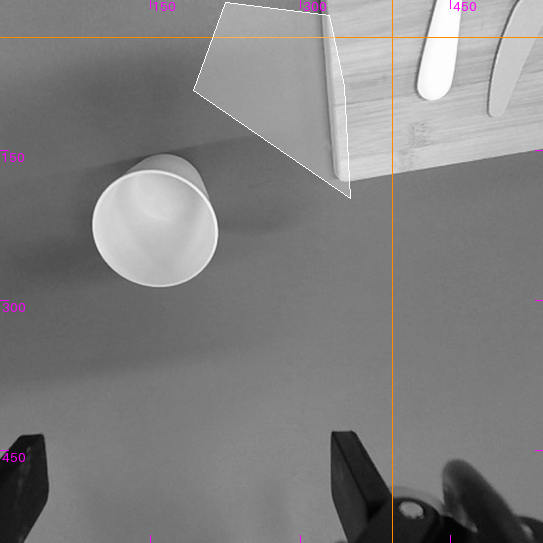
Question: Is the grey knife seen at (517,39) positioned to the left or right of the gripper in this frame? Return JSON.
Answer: {"estimate": "right"}

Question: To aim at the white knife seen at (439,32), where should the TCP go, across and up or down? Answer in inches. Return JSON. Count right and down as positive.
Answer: {"right_in": 5.9, "down_in": -7.4}

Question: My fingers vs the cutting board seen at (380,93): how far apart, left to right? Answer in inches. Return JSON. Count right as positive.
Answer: {"right_in": 4.7}

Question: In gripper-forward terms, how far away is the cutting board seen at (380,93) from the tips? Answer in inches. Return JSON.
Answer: {"estimate_in": 6.9}

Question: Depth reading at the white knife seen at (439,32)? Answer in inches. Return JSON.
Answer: {"estimate_in": 11.8}

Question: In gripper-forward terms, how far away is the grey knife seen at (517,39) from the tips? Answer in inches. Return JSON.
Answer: {"estimate_in": 6.4}

